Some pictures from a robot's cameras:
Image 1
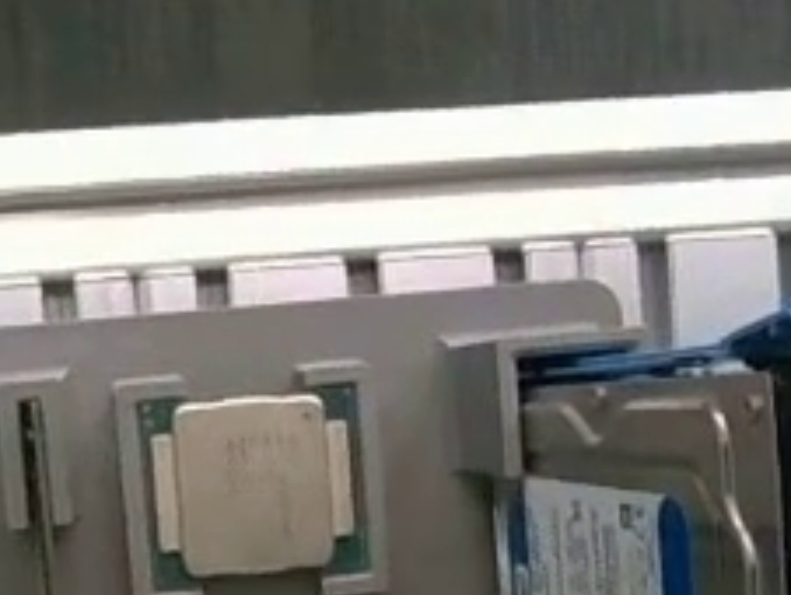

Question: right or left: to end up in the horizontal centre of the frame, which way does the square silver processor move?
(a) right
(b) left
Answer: a

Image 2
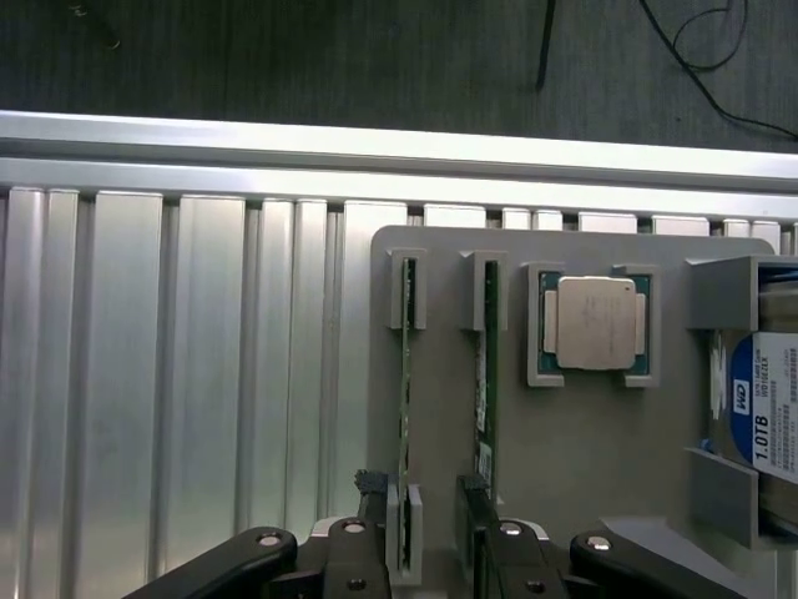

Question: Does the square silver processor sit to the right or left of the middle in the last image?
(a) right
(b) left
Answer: a

